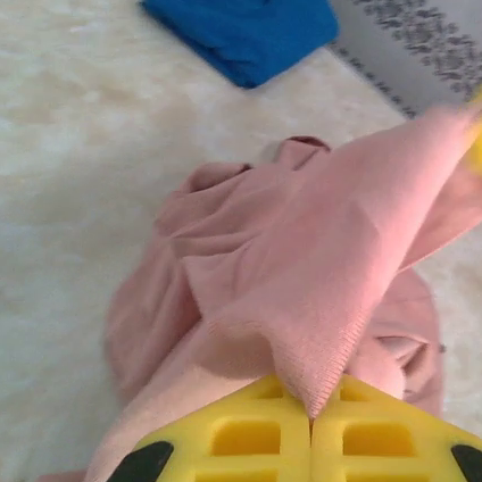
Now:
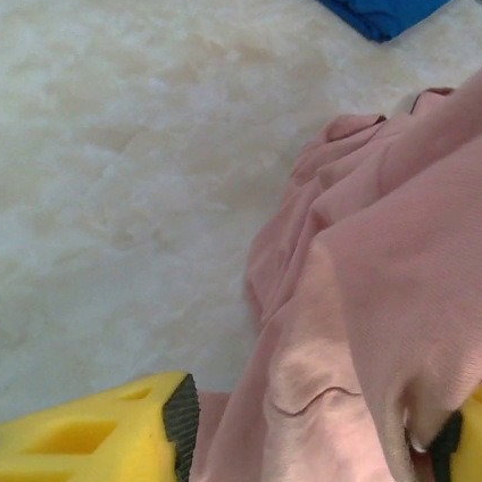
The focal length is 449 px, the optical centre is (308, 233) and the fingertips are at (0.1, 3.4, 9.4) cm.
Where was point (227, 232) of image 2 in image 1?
[83, 286]
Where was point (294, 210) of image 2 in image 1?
[159, 265]
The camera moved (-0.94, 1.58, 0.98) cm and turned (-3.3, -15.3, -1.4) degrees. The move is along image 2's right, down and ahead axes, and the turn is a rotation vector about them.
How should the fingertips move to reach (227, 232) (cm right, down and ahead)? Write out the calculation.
In image 1: (83, 286)
Lens distortion: small
With the camera's turn undone = (83, 286) rotated by (3.3, 15.3, 1.4) degrees = (218, 253)
Parallax in y = 253 - 232 = 21 px
Pixels from centre = 253 - 233 = 20 px
Depth = (focal length * move down - pixels from centre * move ahead) / parallax = (449 * 1.58 - 20 * 0.98) / 21 = (709.42 - 19.6) / 21 = 689.82 / 21 = 32.8 cm
Right of the camera = (x - centre x) * depth / focal length = (227 - 308) * 32.8 / 449 = -5.9 cm
Down from the camera = (y - centre y) * depth / focal length = (232 - 233) * 32.8 / 449 = -0.1 cm
From the fingertips = (right, down, depth) - fingertips = (-5.9, -0.1, 32.8) - (0.1, 3.4, 9.4) = (-6.0, -3.5, 23.4) cm
Between the fingers? no
